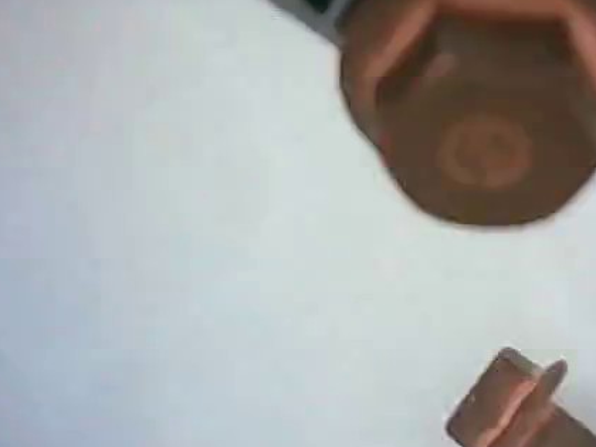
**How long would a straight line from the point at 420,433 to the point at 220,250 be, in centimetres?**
10.1 cm

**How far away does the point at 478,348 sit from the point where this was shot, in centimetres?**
24.1 cm

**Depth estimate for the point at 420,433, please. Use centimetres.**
23.2 cm

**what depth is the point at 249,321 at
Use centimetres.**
24.4 cm

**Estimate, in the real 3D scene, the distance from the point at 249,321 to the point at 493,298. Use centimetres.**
9.5 cm

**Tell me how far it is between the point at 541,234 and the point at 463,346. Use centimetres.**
5.7 cm

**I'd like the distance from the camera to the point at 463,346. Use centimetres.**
24.1 cm

